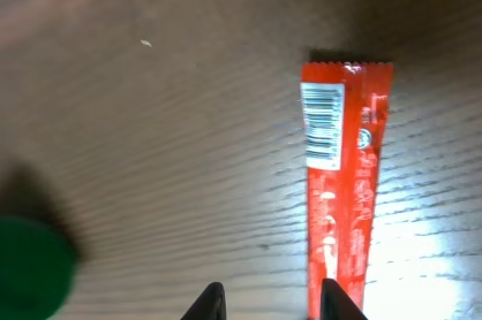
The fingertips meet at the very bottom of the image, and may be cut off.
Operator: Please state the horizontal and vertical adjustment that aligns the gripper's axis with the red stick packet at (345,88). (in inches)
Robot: right by 1.1 inches, up by 1.7 inches
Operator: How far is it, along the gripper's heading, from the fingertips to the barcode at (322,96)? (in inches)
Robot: ~2.7 inches
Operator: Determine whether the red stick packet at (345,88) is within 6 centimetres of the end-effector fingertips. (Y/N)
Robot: N
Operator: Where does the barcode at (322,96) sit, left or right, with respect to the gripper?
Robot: right
